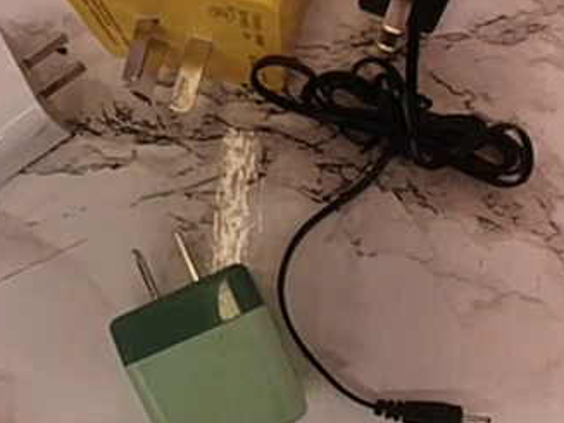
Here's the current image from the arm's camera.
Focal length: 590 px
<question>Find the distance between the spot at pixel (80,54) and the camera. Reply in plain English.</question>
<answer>The camera is separated from the spot at pixel (80,54) by 18.8 cm.</answer>
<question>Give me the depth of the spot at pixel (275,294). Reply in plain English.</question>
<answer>The distance between the lens and the spot at pixel (275,294) is 17.6 cm.</answer>
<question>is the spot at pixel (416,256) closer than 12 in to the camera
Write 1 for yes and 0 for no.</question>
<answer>1</answer>
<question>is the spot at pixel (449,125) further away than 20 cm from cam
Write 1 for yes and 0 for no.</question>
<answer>0</answer>
